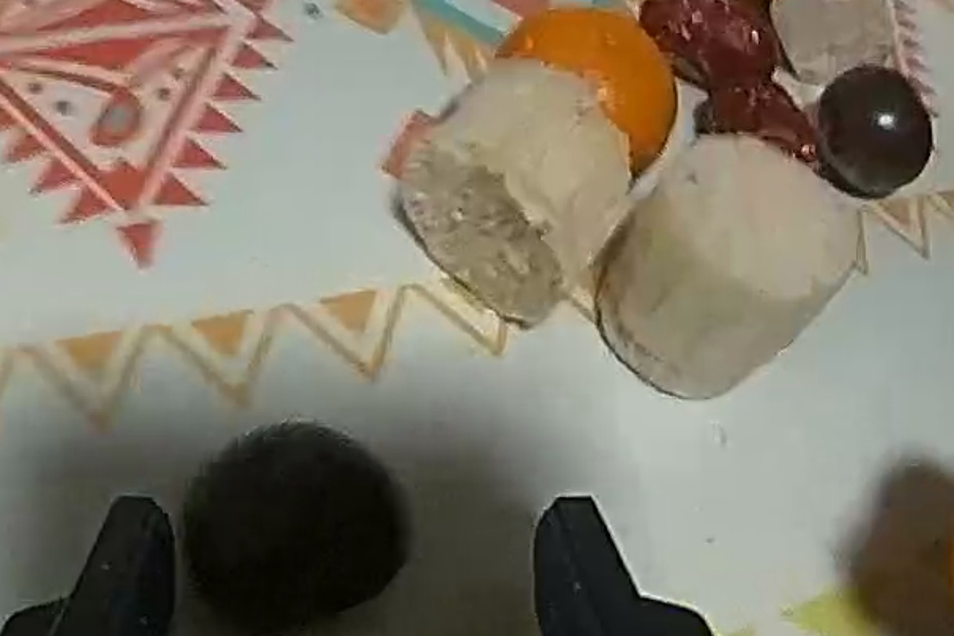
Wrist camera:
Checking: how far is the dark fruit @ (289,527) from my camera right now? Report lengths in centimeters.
11.2
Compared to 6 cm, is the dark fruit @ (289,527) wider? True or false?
false
